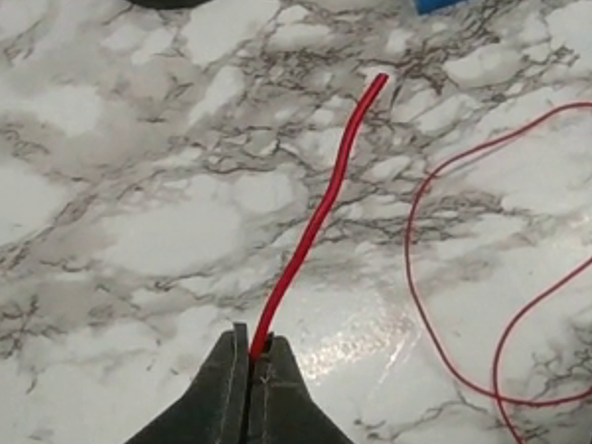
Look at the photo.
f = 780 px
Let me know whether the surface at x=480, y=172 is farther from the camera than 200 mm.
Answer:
yes
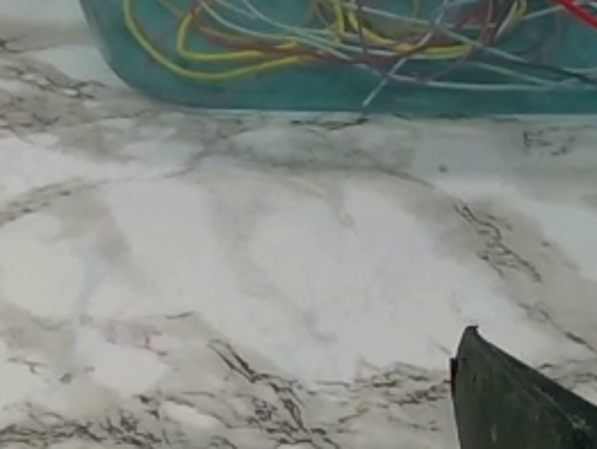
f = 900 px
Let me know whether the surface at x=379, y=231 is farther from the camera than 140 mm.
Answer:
yes
